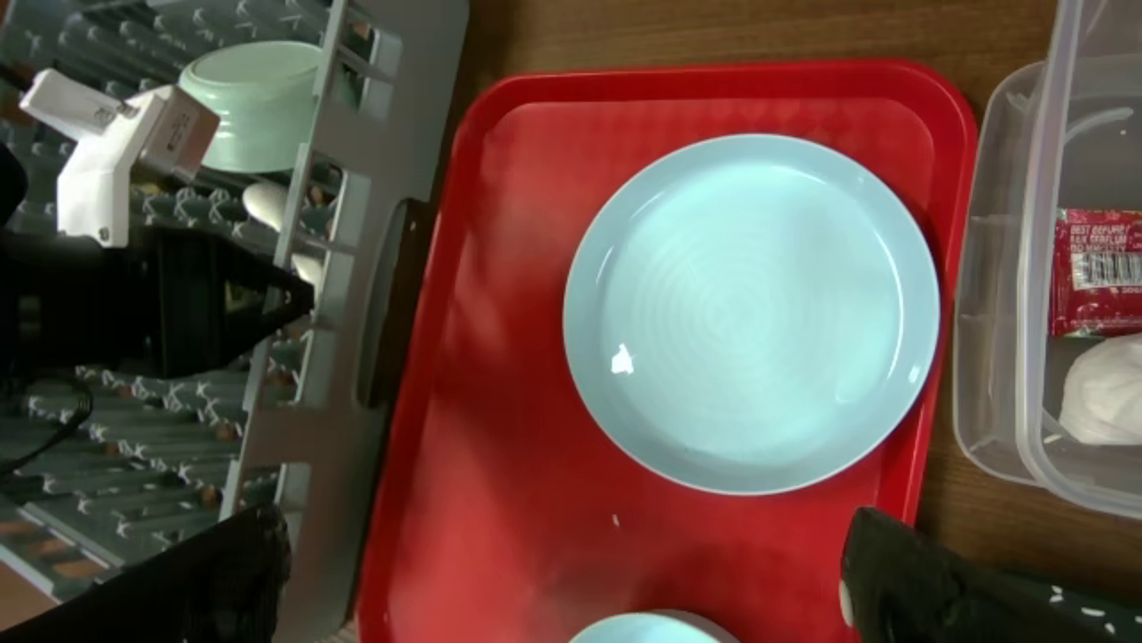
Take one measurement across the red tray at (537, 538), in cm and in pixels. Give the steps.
Real span ≈ 29.8 cm
Edge pixels: (416, 320), (935, 395)
Span in pixels = sqrt((935 - 416)^2 + (395 - 320)^2) = 524 px
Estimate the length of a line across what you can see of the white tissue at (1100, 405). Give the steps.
Real span ≈ 3.8 cm
Edge pixels: (1100, 343), (1100, 443)
Span in pixels = 443 - 343 = 100 px
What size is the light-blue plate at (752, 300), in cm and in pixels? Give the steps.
Real span ≈ 18.5 cm
Edge pixels: (564, 315), (937, 315)
Span in pixels = 937 - 564 = 373 px
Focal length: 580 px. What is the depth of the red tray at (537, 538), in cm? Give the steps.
Distance = focal length * real span / span in pixels = 580 * 29.8 / 524 = 33.0 cm
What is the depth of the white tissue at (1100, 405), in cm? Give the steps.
Distance = focal length * real span / span in pixels = 580 * 3.8 / 100 = 22.0 cm
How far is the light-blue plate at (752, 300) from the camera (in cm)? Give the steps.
Distance = focal length * real span / span in pixels = 580 * 18.5 / 373 = 28.8 cm
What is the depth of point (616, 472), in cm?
32.8
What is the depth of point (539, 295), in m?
0.365
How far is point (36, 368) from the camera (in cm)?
22.1
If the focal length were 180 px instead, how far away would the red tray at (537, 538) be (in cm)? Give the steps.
Distance = focal length * real span / span in pixels = 180 * 29.8 / 524 = 10.2 cm
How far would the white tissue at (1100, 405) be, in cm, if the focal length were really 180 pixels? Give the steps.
Distance = focal length * real span / span in pixels = 180 * 3.8 / 100 = 6.8 cm
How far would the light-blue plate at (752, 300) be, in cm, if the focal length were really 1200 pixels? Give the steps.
Distance = focal length * real span / span in pixels = 1200 * 18.5 / 373 = 59.5 cm
